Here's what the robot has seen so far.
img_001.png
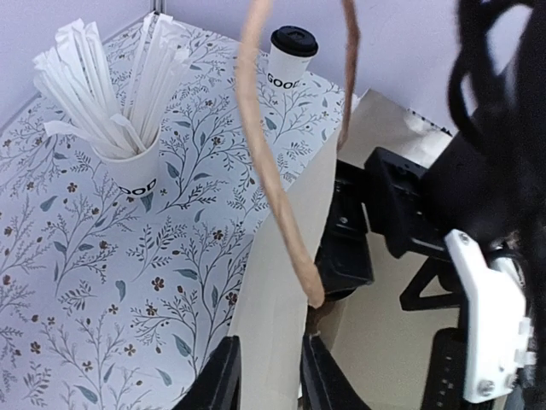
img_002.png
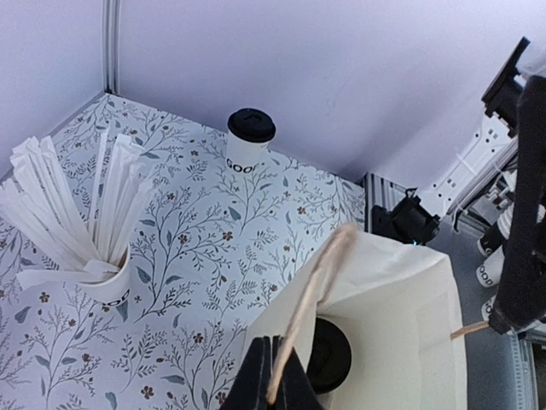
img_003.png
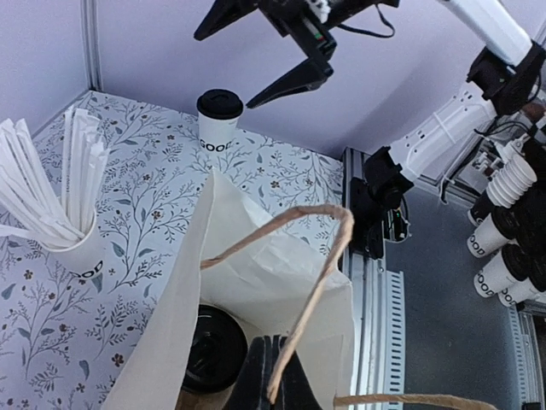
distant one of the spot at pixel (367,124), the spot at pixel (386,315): The spot at pixel (367,124).
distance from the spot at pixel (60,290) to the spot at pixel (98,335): 94mm.
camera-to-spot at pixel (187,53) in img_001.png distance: 232mm.
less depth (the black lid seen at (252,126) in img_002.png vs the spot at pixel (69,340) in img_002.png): The spot at pixel (69,340) in img_002.png.
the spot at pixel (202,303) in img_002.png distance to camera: 397mm.
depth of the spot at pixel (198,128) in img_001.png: 470mm.
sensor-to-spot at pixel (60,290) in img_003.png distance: 338mm.
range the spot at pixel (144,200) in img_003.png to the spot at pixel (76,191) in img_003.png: 183mm.
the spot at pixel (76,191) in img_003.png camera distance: 295mm.
